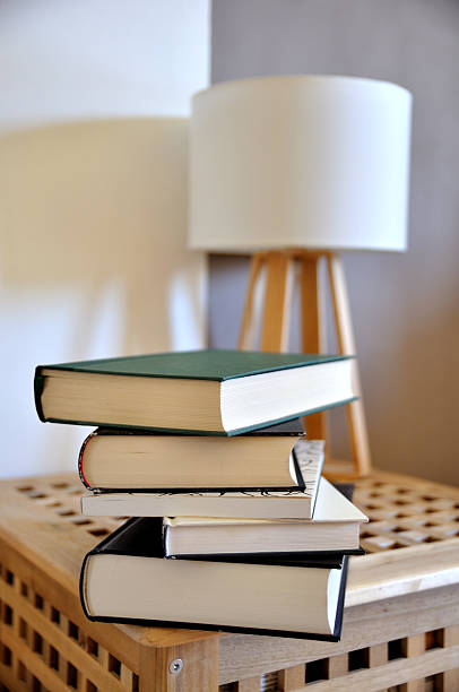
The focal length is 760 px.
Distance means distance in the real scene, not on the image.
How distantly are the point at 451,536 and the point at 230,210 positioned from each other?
502mm

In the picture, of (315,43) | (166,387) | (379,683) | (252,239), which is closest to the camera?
(166,387)

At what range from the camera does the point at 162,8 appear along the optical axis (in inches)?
46.9

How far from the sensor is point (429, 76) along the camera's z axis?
135cm

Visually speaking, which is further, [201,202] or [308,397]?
[201,202]

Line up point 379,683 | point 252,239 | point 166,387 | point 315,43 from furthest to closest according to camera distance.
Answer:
point 315,43
point 252,239
point 379,683
point 166,387

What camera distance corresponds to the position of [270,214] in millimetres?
1012

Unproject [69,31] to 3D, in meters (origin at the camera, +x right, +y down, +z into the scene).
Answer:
(-0.23, -0.46, 1.12)

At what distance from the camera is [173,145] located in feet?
4.03

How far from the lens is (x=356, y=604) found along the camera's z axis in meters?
0.67

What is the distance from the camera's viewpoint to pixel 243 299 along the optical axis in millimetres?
1315

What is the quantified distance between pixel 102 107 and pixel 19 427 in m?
0.50

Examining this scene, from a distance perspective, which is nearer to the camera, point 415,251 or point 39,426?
point 39,426

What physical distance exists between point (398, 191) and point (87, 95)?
482 millimetres

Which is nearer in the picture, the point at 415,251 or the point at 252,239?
the point at 252,239

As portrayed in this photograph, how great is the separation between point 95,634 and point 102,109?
2.58ft

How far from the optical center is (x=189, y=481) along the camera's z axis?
616 millimetres

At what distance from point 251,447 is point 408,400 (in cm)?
83

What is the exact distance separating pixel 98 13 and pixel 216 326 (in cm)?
52

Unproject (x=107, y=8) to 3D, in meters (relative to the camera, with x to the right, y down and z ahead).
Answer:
(-0.18, -0.51, 1.15)

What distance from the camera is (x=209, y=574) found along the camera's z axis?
0.60 meters

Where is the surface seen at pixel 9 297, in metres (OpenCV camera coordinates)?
(-0.32, -0.07, 1.09)

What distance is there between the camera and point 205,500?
604mm
